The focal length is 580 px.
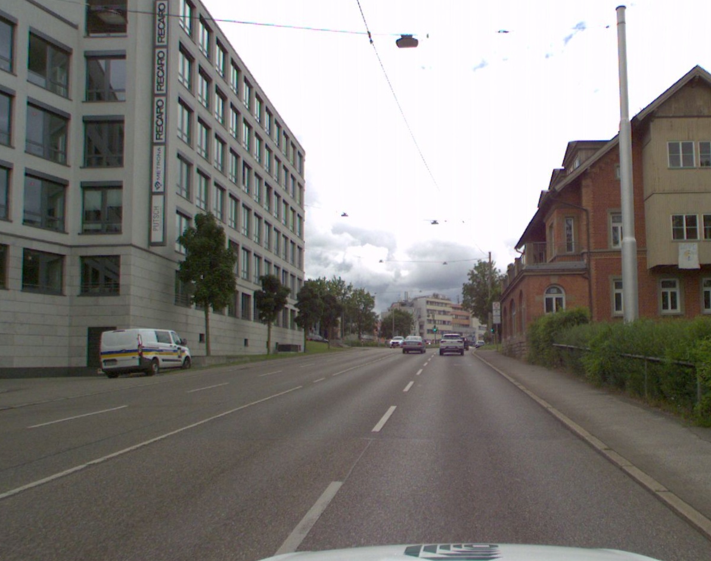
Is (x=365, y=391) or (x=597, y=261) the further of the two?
(x=597, y=261)

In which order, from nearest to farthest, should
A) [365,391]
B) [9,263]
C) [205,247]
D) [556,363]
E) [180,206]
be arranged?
[365,391]
[556,363]
[9,263]
[205,247]
[180,206]

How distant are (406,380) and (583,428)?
10.0m

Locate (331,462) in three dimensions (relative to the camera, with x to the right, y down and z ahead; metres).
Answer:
(-0.24, 2.10, 6.74)

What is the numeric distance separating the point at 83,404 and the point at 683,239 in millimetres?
26031

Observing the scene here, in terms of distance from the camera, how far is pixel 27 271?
3102cm

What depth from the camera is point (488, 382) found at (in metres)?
16.8

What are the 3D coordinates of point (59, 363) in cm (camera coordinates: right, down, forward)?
(-1414, 413, 3067)

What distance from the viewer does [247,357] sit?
39.6m

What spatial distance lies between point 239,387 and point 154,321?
17.0 metres

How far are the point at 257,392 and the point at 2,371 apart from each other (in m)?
18.4

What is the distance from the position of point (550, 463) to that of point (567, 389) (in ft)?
26.0

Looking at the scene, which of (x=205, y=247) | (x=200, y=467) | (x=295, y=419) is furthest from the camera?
(x=205, y=247)

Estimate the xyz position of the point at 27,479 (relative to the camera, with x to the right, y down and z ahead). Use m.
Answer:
(-3.39, 2.10, 6.57)

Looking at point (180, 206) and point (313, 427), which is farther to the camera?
point (180, 206)

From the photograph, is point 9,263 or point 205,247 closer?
point 9,263

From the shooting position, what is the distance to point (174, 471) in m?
6.56

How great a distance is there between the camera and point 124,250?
103 feet

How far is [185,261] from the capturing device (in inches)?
1362

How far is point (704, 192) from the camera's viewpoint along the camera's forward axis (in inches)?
1010

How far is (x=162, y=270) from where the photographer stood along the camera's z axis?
34413 mm

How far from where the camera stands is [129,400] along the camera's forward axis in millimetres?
15420

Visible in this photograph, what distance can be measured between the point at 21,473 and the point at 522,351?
85.0ft
